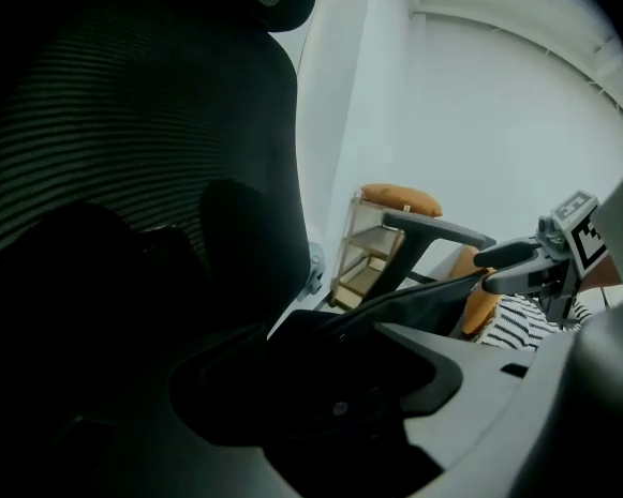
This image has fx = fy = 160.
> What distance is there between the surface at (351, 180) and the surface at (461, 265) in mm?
1327 mm
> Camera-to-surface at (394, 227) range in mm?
285 mm
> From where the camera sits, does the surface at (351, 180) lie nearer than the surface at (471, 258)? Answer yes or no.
yes
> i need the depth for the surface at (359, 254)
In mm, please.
1264 mm
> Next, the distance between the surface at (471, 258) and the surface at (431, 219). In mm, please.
1299 mm
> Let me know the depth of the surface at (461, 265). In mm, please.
1111 mm
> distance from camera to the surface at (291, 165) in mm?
234 mm
